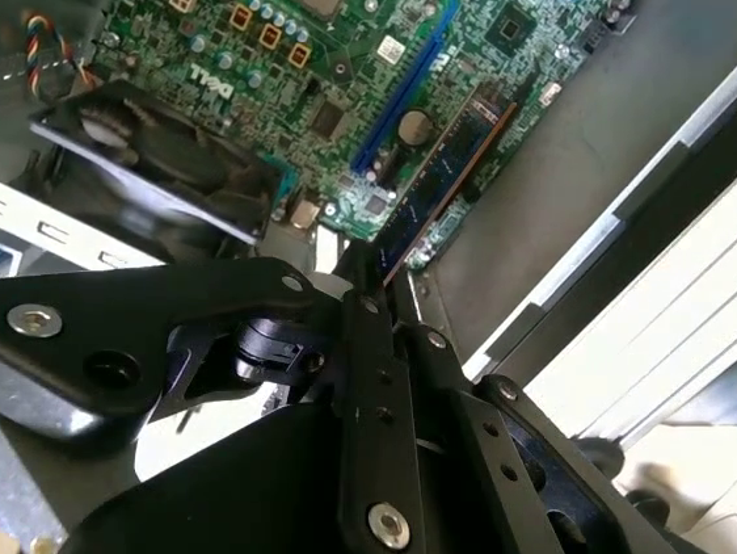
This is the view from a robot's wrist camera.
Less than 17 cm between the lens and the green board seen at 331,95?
No.
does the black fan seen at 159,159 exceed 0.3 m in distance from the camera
No.
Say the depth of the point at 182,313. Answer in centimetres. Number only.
8.6
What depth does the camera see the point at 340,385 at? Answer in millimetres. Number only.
89
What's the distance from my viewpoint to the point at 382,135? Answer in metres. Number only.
0.324
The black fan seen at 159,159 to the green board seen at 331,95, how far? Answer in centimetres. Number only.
13.2
